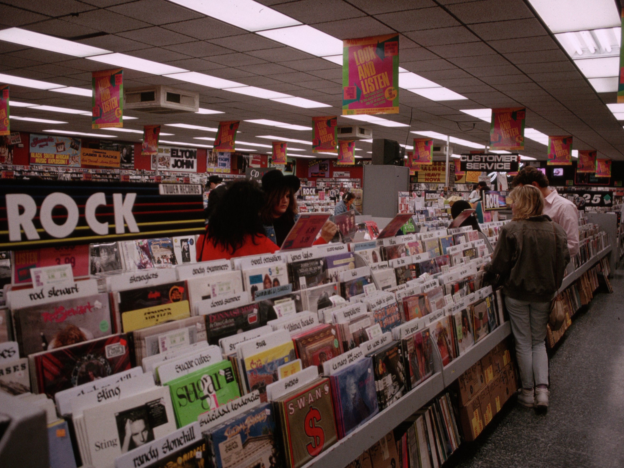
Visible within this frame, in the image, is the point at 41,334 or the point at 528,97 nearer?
the point at 41,334

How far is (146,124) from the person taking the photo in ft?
40.4

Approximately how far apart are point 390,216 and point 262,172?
2320 millimetres

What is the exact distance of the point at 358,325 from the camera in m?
1.96

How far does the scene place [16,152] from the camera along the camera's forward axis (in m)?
14.1

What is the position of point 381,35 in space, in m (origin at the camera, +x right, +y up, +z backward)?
(0.72, 2.04, -4.92)

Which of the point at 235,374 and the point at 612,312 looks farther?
the point at 612,312

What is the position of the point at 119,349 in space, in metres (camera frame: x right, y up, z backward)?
(-0.55, -0.33, -1.36)

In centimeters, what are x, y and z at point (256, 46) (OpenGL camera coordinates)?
(-63, 214, -544)

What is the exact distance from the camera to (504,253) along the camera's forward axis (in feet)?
10.7

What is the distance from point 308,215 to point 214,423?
1040 mm

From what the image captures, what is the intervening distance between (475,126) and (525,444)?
9.55 metres

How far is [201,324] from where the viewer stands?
158 cm

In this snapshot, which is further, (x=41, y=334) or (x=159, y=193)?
(x=159, y=193)

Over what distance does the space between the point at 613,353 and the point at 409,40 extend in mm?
3717

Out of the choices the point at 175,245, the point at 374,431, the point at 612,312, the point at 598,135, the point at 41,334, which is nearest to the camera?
the point at 41,334

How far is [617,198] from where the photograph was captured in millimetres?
20870

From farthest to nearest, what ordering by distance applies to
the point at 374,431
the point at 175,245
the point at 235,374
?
1. the point at 175,245
2. the point at 374,431
3. the point at 235,374

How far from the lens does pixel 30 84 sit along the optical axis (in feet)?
25.5

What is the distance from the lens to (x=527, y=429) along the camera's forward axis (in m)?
3.06

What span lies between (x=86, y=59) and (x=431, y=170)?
1695 cm

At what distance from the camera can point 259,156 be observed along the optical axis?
21.2 m

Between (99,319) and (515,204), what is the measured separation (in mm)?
2834
